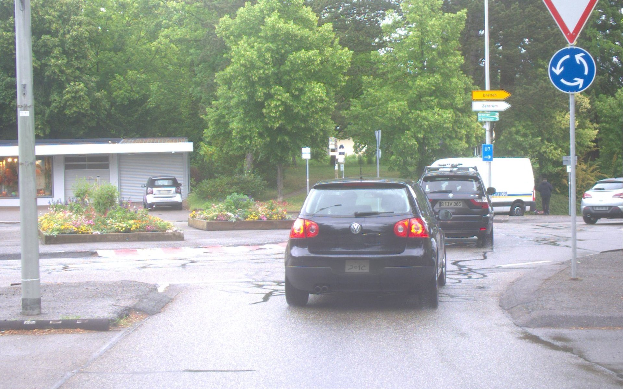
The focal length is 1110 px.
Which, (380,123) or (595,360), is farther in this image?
(380,123)

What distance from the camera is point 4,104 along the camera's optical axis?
6904 cm

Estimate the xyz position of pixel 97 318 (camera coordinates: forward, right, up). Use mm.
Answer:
(10945, -2087, -1250)

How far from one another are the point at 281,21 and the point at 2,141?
22.5 meters

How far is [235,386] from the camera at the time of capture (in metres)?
8.06

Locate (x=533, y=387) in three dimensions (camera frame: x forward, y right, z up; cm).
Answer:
(792, 160, -139)

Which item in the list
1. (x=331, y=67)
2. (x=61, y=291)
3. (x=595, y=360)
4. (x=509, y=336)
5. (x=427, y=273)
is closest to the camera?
(x=595, y=360)

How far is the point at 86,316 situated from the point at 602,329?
5.02 m

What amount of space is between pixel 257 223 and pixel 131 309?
17150 millimetres

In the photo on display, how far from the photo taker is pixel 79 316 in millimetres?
11166

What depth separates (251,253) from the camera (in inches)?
852

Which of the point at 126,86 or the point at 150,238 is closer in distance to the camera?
the point at 150,238

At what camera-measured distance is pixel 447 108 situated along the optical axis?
167 ft

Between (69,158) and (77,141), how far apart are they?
636 centimetres

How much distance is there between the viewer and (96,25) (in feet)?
236

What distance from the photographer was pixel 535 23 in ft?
185

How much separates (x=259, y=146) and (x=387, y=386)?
141 ft

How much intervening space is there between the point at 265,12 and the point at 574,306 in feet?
127

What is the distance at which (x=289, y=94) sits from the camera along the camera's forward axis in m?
47.3

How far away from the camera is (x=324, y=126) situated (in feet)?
160

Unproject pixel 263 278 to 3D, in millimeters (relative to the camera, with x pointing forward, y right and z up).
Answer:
(16012, -665, -1264)

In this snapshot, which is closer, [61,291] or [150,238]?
[61,291]

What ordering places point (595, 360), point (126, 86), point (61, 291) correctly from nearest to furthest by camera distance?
1. point (595, 360)
2. point (61, 291)
3. point (126, 86)
